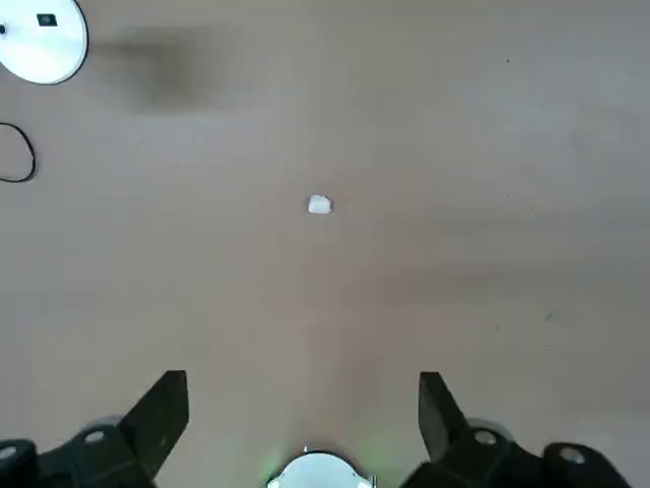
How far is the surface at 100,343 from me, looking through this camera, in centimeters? 67.2 centimeters, roughly.
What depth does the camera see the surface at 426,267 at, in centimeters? Close to 62.5 centimeters.
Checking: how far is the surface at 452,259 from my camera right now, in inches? The depth is 24.5 inches.
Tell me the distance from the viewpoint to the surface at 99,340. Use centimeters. Maybe 67.1 centimeters.
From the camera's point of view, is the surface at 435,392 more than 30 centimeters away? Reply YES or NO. NO
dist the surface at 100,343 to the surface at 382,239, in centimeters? Just about 51.1 centimeters.
